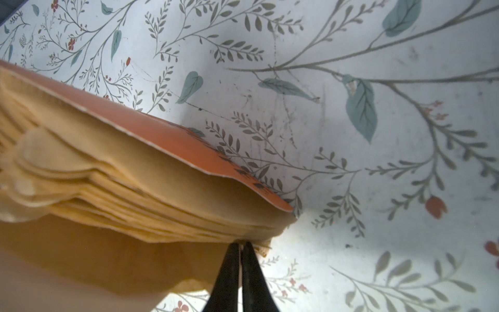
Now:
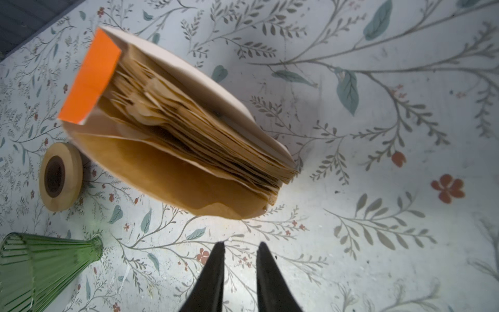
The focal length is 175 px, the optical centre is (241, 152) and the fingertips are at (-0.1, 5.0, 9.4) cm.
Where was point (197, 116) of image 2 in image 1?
[124, 185]
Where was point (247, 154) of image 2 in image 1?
[215, 226]
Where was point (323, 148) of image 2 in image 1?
[329, 186]
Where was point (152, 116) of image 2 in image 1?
[38, 195]
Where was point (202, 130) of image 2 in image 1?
[136, 206]
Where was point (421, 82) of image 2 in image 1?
[470, 98]
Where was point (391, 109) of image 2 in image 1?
[425, 136]
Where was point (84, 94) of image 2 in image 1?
out of view
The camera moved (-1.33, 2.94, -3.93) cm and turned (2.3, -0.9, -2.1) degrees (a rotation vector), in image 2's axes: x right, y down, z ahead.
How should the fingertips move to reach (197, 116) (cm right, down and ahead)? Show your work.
Same point in image 1: (124, 185)
Lens distortion: small
With the camera's turn undone = (124, 185) rotated by (-2.3, 0.9, 2.1) degrees = (126, 188)
Shift in y = 188 - 116 = 72 px
Pixels from centre = 188 - 152 = 36 px
Depth = (focal length * move down - pixels from centre * move ahead) / shift = (175 * 2.94 - 36 * (-3.93)) / 72 = (514.5 - (-141.48)) / 72 = 655.98 / 72 = 9.1 cm
Right of the camera: about -2.3 cm
Down from the camera: about -1.7 cm
From the fingertips = (right, down, depth) - fingertips = (-2.3, -1.7, 9.1) - (-0.1, 5.0, 9.4) = (-2.2, -6.7, -0.3) cm
Between the fingers? no
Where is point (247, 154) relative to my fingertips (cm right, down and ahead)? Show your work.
Same point in image 1: (215, 226)
Lens distortion: small
With the camera's turn undone = (215, 226) rotated by (-2.3, 0.9, 2.1) degrees = (214, 233)
Shift in y = 233 - 154 = 79 px
Pixels from centre = 233 - 152 = 81 px
Depth = (focal length * move down - pixels from centre * move ahead) / shift = (175 * 2.94 - 81 * (-3.93)) / 79 = (514.5 - (-318.33)) / 79 = 832.83 / 79 = 10.5 cm
Right of the camera = (x - centre x) * depth / focal length = (247 - 241) * 10.5 / 175 = 0.4 cm
Down from the camera = (y - centre y) * depth / focal length = (154 - 152) * 10.5 / 175 = 0.1 cm
From the fingertips = (right, down, depth) - fingertips = (0.4, 0.1, 10.5) - (-0.1, 5.0, 9.4) = (0.5, -4.9, 1.1) cm
Between the fingers? no
